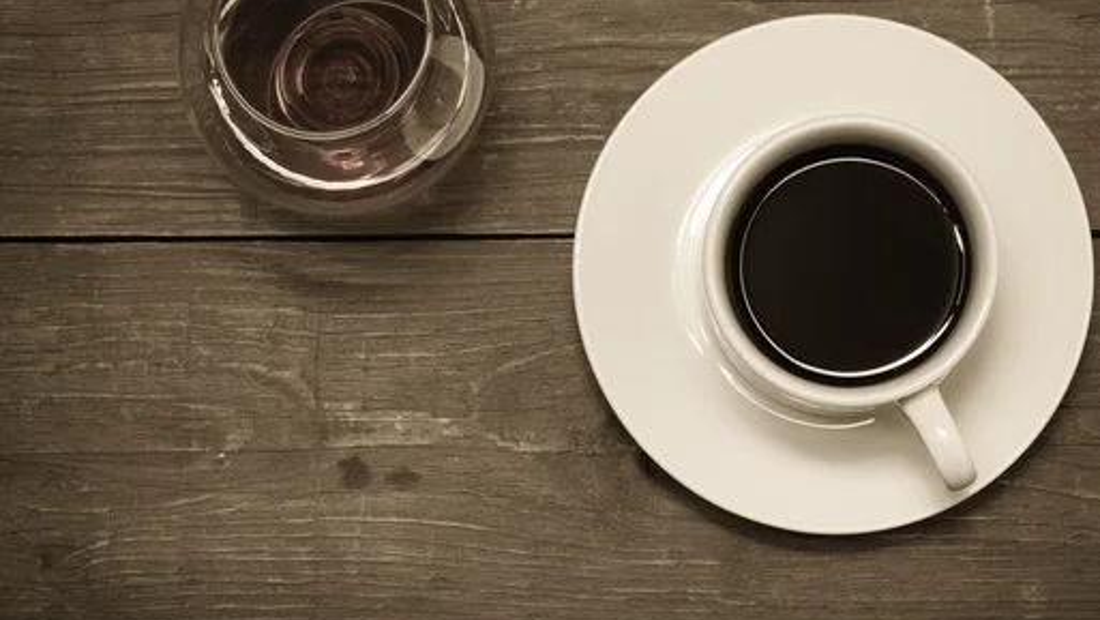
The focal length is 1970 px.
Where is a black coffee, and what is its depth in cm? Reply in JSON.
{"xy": [848, 264], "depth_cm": 54.3}
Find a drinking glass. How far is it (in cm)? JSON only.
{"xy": [335, 58], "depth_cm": 57.1}
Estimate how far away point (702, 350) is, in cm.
55.7
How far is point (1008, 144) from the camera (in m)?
0.559
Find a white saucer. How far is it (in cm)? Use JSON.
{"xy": [665, 307], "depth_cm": 55.7}
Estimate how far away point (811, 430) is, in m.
0.552
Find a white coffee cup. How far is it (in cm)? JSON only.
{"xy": [856, 395], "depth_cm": 52.0}
